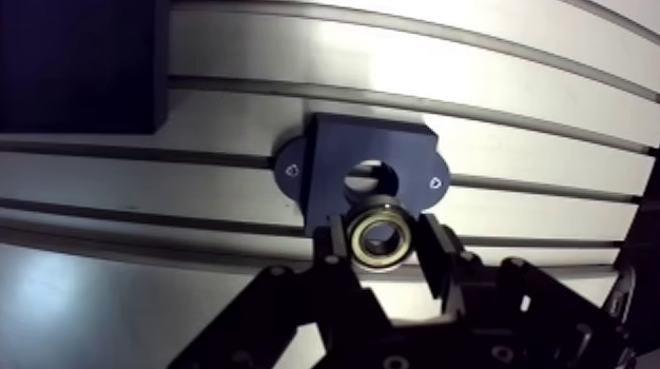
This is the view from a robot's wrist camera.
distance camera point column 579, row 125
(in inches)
10.8in

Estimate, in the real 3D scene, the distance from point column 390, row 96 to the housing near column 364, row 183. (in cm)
6.2cm

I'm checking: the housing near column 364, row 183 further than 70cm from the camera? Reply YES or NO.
NO

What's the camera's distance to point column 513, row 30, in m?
0.240m

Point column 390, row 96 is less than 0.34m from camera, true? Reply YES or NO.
YES

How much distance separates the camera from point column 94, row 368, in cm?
31.5cm

